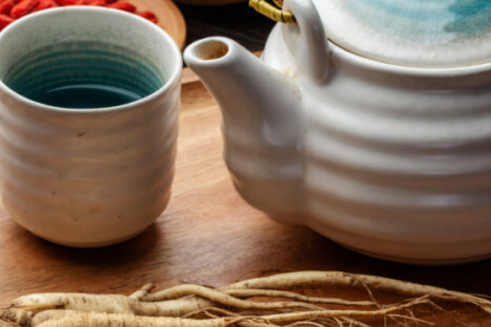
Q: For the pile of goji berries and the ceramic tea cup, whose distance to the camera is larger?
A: pile of goji berries
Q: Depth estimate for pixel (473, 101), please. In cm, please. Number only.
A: 60.6
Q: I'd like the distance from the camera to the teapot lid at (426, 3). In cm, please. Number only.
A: 61.5
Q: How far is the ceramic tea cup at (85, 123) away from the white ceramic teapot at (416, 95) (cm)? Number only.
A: 12.5
